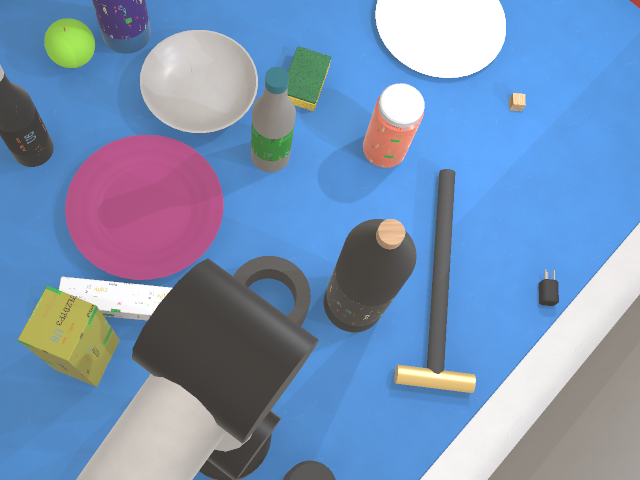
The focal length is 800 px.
<question>Compute the norm of the vector from the jar at (393, 125) to the plate at (144, 207).</question>
<answer>Around 38.3 cm.</answer>
<question>Compute the norm of the vector from the bottle at (273, 123) to the block at (517, 102).</question>
<answer>Around 43.1 cm.</answer>
<question>Compute the norm of the vector from pixel (159, 404) to pixel (374, 122).</question>
<answer>Around 69.5 cm.</answer>
<question>Compute the norm of the vector from pixel (428, 383) to pixel (590, 469).</question>
<answer>Around 30.4 cm.</answer>
<question>Compute the norm of the vector from pixel (567, 129) to pixel (8, 438).</question>
<answer>Around 95.3 cm.</answer>
